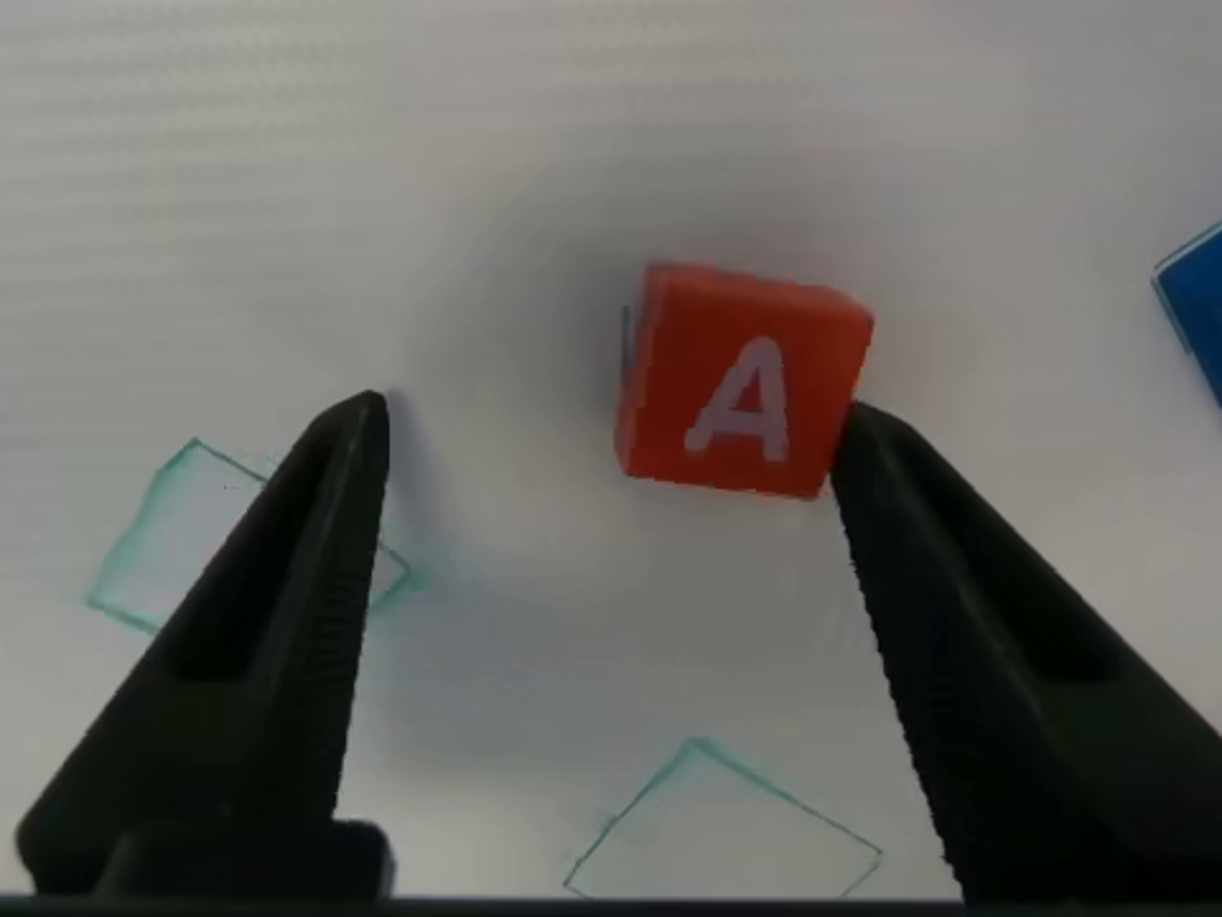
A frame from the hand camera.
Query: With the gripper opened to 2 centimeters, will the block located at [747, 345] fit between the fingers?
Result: Nope
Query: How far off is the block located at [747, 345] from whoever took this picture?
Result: About 11.2 centimeters.
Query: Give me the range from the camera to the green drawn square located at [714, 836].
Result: Roughly 17.1 centimeters from the viewpoint.
